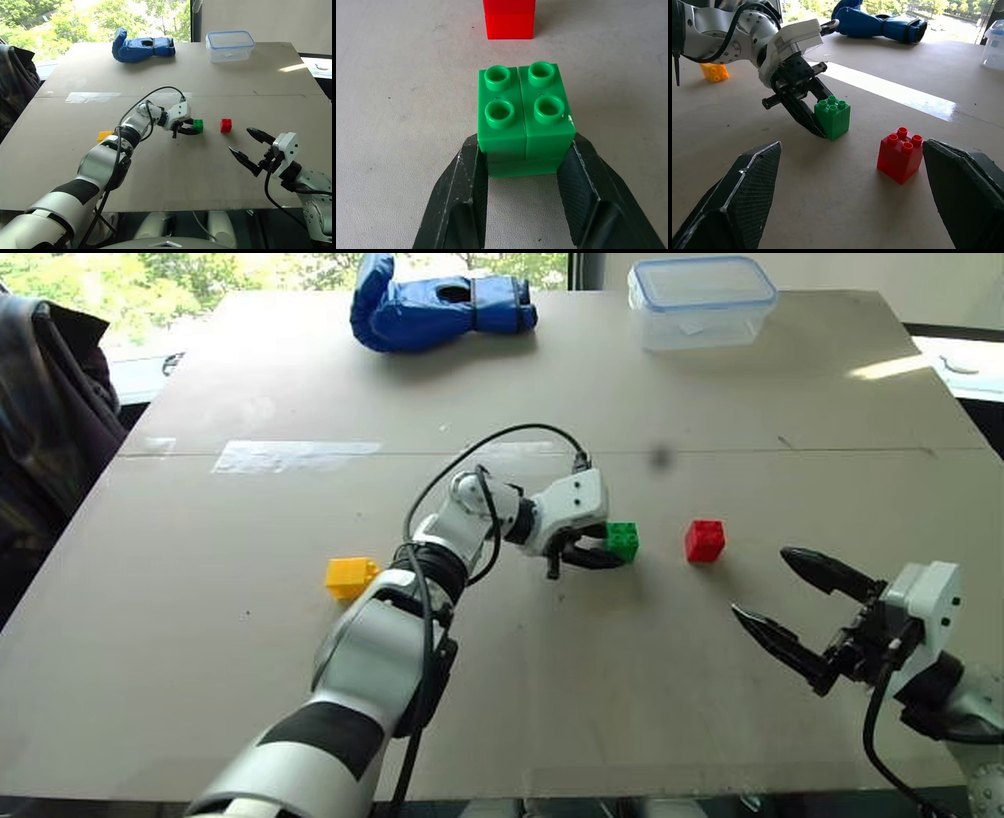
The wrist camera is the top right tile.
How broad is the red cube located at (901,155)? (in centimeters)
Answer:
Just about 4.5 cm.
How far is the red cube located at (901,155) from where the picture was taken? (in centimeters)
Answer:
18.1 cm.
